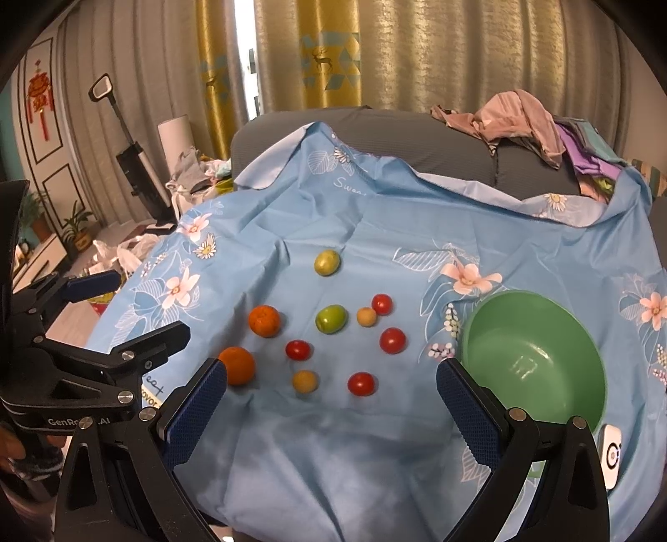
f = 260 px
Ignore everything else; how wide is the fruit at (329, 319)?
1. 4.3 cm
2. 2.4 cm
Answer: 1
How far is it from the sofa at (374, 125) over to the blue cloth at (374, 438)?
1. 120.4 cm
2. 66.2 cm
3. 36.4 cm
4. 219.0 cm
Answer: 2
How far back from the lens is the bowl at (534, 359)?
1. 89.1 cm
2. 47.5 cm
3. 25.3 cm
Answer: 3
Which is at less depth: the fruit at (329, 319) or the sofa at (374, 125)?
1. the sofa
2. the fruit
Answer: 2
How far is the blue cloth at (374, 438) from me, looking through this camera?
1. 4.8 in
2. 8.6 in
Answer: 2
